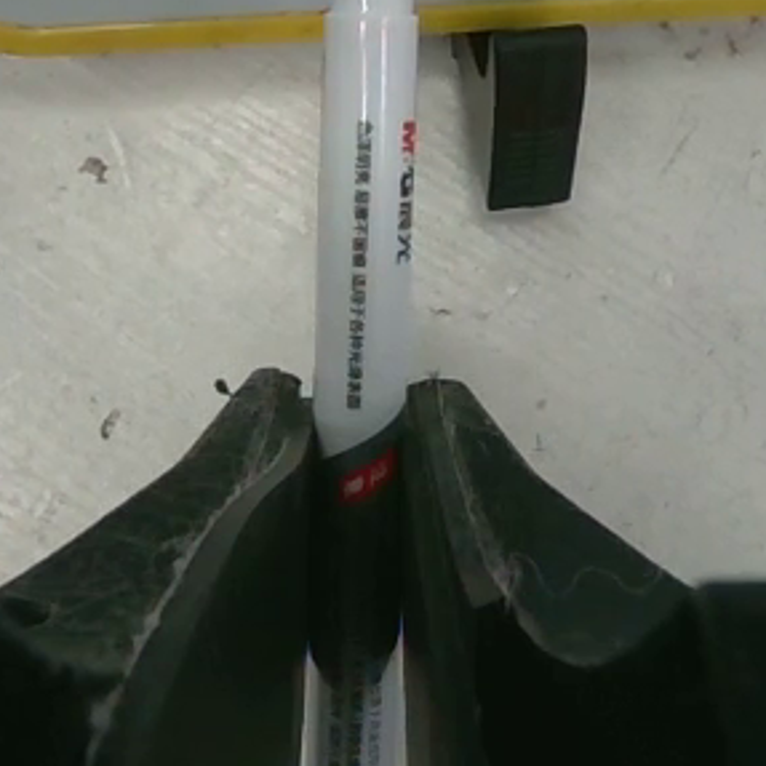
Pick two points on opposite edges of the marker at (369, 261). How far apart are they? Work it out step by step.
True span ≈ 1.0 cm
Edge pixels: (317, 260), (411, 262)
Span in the image = √((411 − 317)² + (262 − 260)²) = 94 px
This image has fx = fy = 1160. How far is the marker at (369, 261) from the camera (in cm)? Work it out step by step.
Depth = focal length × true span / span in the image = 1160 × 1.0 / 94 = 12.3 cm
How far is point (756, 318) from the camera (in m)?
0.191
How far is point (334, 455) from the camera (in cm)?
12.6
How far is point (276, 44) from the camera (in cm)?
19.1
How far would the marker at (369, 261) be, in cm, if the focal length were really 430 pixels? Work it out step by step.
Depth = focal length × true span / span in the image = 430 × 1.0 / 94 = 4.6 cm
